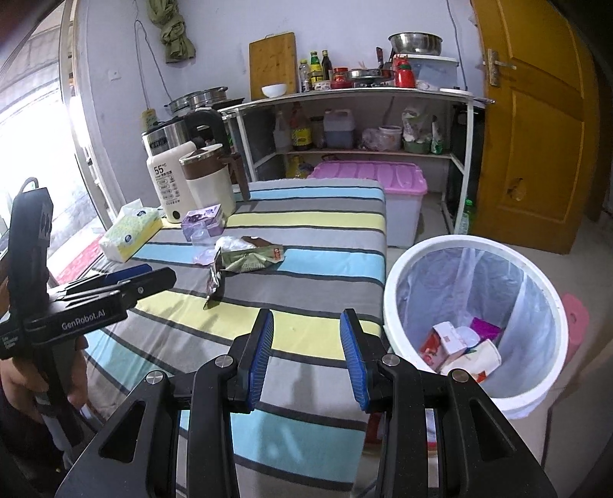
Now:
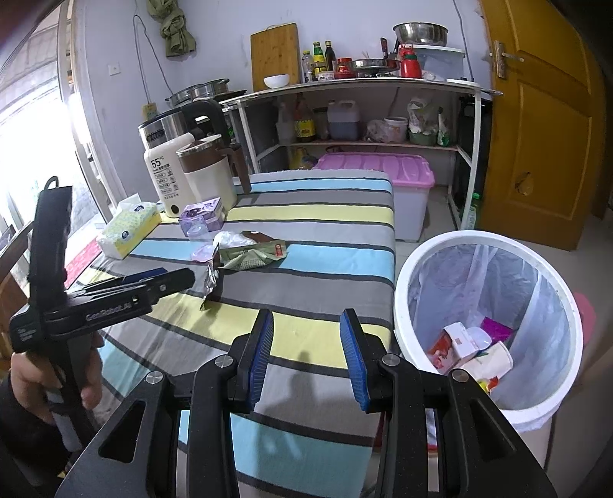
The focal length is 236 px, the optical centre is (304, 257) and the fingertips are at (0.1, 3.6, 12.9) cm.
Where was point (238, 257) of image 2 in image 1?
[239, 260]
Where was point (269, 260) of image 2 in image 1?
[268, 263]
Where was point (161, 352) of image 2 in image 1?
[165, 348]
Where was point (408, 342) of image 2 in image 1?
[397, 338]
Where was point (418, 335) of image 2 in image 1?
[407, 333]
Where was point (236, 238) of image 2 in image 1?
[237, 242]
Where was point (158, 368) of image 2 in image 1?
[163, 363]
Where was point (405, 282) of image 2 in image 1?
[393, 282]
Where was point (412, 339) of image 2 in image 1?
[401, 336]
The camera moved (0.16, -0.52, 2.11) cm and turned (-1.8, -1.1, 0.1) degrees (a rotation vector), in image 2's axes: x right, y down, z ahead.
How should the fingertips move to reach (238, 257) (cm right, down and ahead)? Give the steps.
Match in image 1: (239, 260)
Lens distortion: small
Corrected for the turn = (239, 260) rotated by (1.8, 1.1, -0.1) degrees = (244, 253)
Parallax in x = 244 - 238 = 6 px, too small to triangulate
Depth by eye ≈ 27.0 cm
Right of the camera ≈ -7.8 cm
Down from the camera ≈ 0.0 cm
Offset = (right, down, depth) - fingertips = (-7.8, 0.0, 27.0) - (0.1, 3.6, 12.9) = (-7.9, -3.6, 14.1) cm
Between the fingers? no
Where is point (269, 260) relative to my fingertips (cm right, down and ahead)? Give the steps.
Match in image 1: (268, 263)
Lens distortion: small
Corrected for the turn = (268, 263) rotated by (1.8, 1.1, -0.1) degrees = (273, 256)
Parallax in x = 273 - 269 = 4 px, too small to triangulate
Depth by eye ≈ 26.6 cm
Right of the camera = (x - centre x) · depth / focal length = (269 - 304) · 26.6 / 236 = -3.9 cm
Down from the camera = (y - centre y) · depth / focal length = (260 - 257) · 26.6 / 236 = 0.3 cm
Offset = (right, down, depth) - fingertips = (-3.9, 0.3, 26.6) - (0.1, 3.6, 12.9) = (-4.0, -3.3, 13.7) cm
Between the fingers? no
